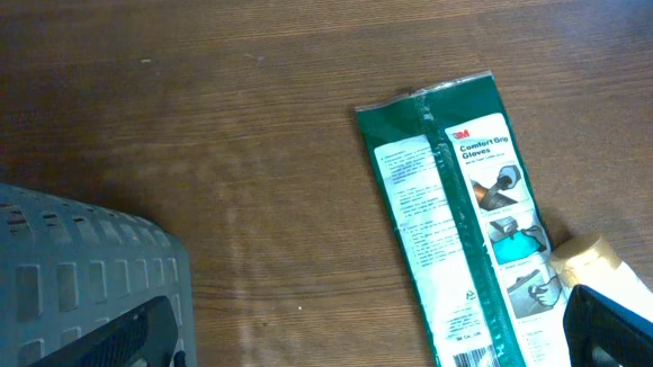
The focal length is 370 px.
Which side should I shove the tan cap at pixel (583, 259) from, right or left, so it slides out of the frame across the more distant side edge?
right
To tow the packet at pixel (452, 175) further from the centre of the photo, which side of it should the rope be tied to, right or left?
right
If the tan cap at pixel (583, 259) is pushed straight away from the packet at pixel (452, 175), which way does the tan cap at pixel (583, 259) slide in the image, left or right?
right
